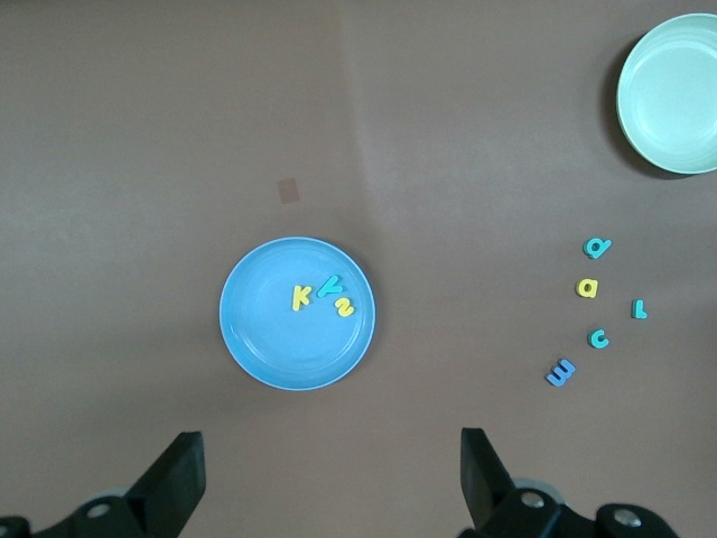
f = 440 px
does the gripper's pointing line pass within 5cm of the blue plate at x=297, y=346
Answer: nope
How far in the gripper's pointing direction does the blue plate at x=297, y=346 lie beyond the fingertips, in cm? Digits only.
Answer: 40.5
